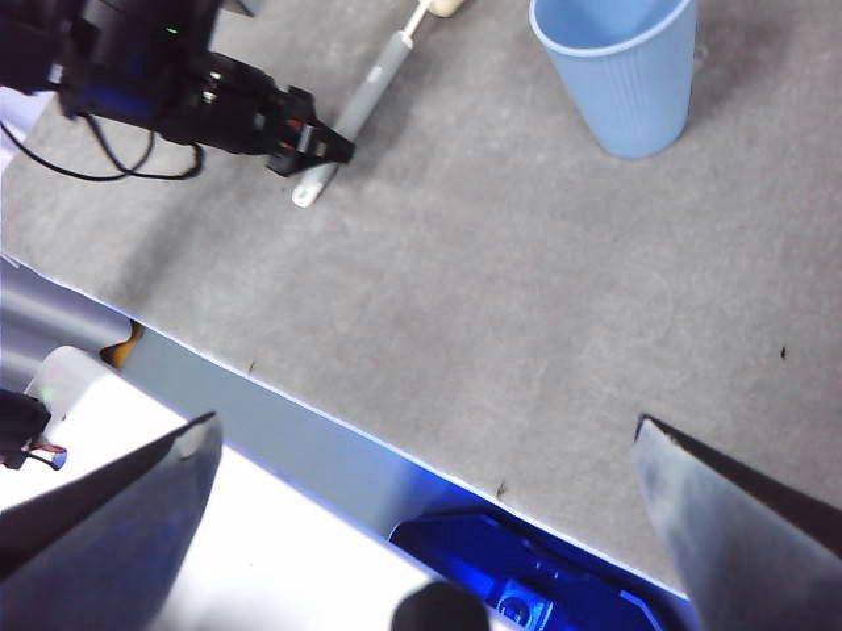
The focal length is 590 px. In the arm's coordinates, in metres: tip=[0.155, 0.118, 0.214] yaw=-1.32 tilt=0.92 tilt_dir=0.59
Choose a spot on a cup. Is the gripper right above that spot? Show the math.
Cup: at (621, 53)
Going straight down, the gripper lands at: (590, 538)
Error right in the image ≈ 0.056 m
Error up in the image ≈ 0.199 m
Image right, in the arm's axes = (cos(yaw), sin(yaw)) = (cos(-1.32), sin(-1.32)) = (0.248, -0.969)
Image up, in the arm's axes = (-sin(yaw), cos(yaw)) = (0.969, 0.248)
Move = error right × image right + error up × image up = 0.056 × (0.248, -0.969) + 0.199 × (0.969, 0.248) = (0.207, -0.005) m
Goal = tip + move = (0.155, 0.118) + (0.207, -0.005) = (0.362, 0.113) m
Distance to move = √(0.207² + (-0.005)²) = 0.207 m
Lined up (within 0.02 m)? 0.207 ≥ 0.02, so no
